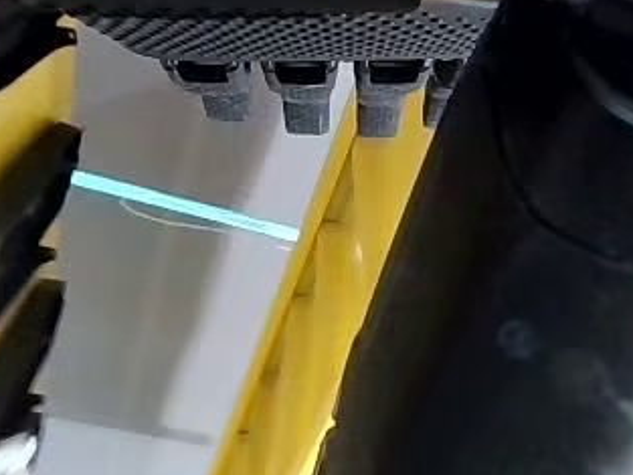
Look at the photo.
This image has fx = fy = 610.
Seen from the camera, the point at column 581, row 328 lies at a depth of 71 mm.
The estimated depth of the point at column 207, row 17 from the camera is 78 mm.
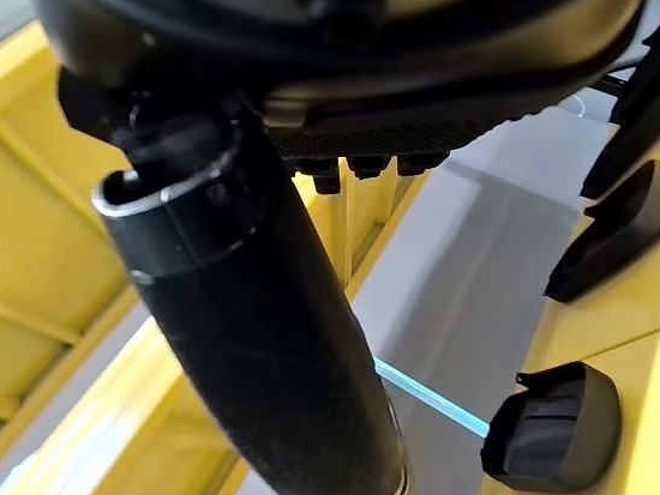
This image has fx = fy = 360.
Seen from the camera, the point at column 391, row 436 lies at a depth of 94 mm.
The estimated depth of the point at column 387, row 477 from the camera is 96 mm.
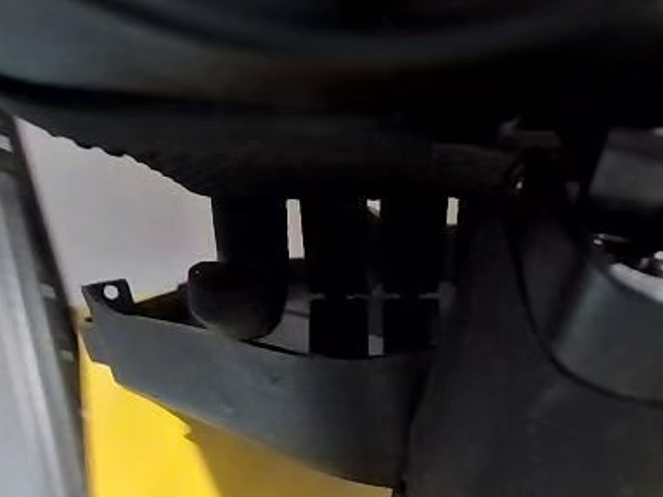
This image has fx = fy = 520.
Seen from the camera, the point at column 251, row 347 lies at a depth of 102 mm.
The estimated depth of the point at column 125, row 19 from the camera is 51 mm.
